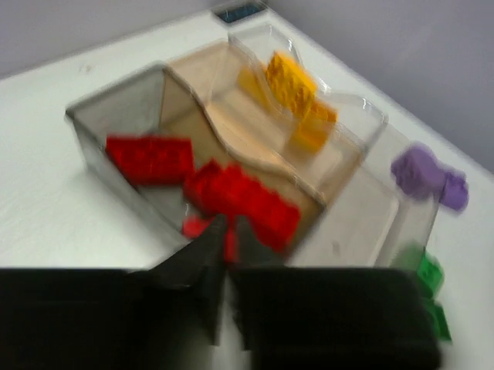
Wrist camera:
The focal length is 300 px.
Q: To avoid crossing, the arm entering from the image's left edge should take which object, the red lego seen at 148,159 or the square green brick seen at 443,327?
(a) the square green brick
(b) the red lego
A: (b)
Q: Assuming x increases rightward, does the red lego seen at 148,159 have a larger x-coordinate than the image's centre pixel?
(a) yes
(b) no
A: (b)
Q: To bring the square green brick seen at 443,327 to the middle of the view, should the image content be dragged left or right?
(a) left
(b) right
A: (a)
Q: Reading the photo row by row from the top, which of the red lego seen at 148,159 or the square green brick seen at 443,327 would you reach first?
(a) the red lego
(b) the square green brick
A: (a)
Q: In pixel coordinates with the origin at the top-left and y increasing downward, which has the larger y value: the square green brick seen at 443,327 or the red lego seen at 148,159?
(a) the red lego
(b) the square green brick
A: (b)
